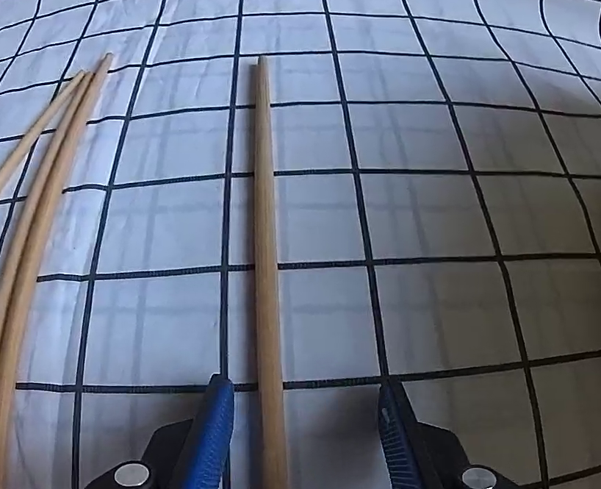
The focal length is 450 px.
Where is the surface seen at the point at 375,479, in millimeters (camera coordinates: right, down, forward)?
(21, 64, 111)

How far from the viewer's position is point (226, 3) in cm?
23.2

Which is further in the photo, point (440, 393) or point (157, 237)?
point (157, 237)

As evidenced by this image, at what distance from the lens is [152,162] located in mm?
170

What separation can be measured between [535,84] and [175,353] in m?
0.208

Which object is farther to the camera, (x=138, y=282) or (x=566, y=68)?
(x=566, y=68)

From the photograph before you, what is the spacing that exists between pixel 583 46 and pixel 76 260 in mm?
302

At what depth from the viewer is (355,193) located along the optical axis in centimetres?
16.1

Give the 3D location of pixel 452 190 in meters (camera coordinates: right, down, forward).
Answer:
(0.057, -0.021, 0.163)

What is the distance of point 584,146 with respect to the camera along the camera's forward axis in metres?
0.178

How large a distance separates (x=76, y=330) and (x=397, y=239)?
0.111 metres

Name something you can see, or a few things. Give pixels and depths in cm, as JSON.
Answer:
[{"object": "lone chopstick", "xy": [270, 317], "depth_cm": 13.5}]

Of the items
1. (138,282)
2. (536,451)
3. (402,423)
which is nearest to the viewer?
(402,423)

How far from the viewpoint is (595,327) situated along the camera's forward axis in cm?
13.3

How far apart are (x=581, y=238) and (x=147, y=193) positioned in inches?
6.56

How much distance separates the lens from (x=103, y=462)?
4.41 inches

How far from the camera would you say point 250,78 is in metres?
0.196

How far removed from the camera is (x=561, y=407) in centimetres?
11.9
